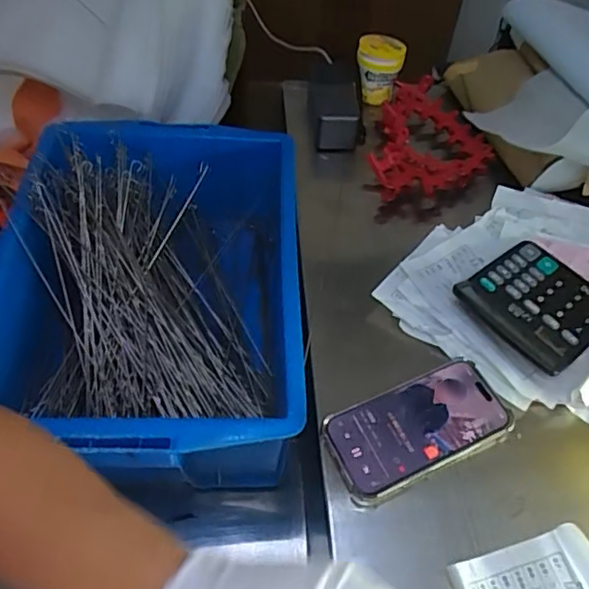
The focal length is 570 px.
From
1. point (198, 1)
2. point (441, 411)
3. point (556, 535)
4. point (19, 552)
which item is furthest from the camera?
point (198, 1)

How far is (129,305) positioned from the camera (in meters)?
0.594

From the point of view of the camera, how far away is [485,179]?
70.9 cm

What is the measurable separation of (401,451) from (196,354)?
23.8 cm

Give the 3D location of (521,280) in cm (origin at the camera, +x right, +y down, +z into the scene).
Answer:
(22.4, -1.4, 55.8)

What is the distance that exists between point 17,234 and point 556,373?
536mm

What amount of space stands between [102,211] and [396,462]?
1.294 feet

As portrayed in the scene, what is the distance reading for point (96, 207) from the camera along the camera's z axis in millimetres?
614

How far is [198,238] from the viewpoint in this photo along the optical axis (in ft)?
2.355

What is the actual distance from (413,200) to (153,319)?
33.2cm

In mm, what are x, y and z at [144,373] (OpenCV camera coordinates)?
(-150, 77, 581)

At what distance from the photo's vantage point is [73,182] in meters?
0.623

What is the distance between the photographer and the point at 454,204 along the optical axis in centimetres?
68.4

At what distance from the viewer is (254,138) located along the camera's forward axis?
70.3 centimetres

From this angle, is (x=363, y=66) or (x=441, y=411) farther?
(x=363, y=66)

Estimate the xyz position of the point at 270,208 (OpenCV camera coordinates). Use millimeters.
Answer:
(-31, -115, 749)

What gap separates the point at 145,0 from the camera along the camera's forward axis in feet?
3.102

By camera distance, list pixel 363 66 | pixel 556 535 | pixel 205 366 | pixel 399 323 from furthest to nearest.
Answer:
pixel 363 66 > pixel 205 366 > pixel 399 323 > pixel 556 535

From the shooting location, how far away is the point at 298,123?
0.817m

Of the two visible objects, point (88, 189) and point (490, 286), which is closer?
point (490, 286)

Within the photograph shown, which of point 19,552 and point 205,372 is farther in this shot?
point 205,372

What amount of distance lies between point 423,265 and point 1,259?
43.5cm

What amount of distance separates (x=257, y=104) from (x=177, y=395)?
816 mm
